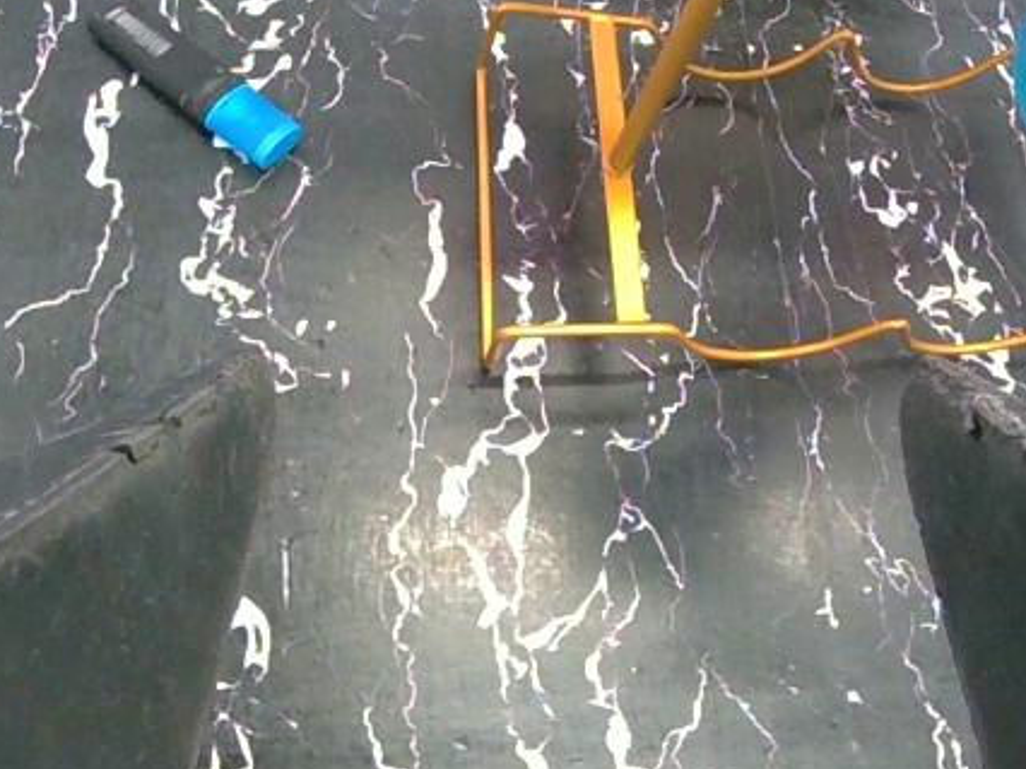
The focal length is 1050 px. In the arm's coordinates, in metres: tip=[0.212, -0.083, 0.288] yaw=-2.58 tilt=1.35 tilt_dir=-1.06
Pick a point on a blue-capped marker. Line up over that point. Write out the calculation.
Blue-capped marker: pixel (177, 68)
Going straight down, the gripper lands at: (430, 625)
Error right in the image ≈ -0.127 m
Error up in the image ≈ 0.222 m
Image right, in the arm's axes = (cos(yaw), sin(yaw)) = (cos(-2.58), sin(-2.58)) = (-0.846, -0.533)
Image up, in the arm's axes = (-sin(yaw), cos(yaw)) = (0.533, -0.846)
Move = error right * image right + error up * image up = -0.127 * (-0.846, -0.533) + 0.222 * (0.533, -0.846) = (0.226, -0.120) m
New position = tip + move = (0.212, -0.083) + (0.226, -0.120) = (0.438, -0.203) m
Length of the move = sqrt(0.226^2 + (-0.120)^2) = 0.256 m
Lined up already (within 0.02 m)? 0.256 >= 0.02, so no
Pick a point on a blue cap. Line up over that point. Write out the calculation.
Blue cap: pixel (242, 121)
Going straight down, the gripper lands at: (430, 625)
Error right in the image ≈ -0.097 m
Error up in the image ≈ 0.199 m
Image right, in the arm's axes = (cos(yaw), sin(yaw)) = (cos(-2.58), sin(-2.58)) = (-0.846, -0.533)
Image up, in the arm's axes = (-sin(yaw), cos(yaw)) = (0.533, -0.846)
Move = error right * image right + error up * image up = -0.097 * (-0.846, -0.533) + 0.199 * (0.533, -0.846) = (0.188, -0.117) m
New position = tip + move = (0.212, -0.083) + (0.188, -0.117) = (0.400, -0.200) m
Length of the move = sqrt(0.188^2 + (-0.117)^2) = 0.221 m
Lined up already (within 0.02 m)? 0.221 >= 0.02, so no
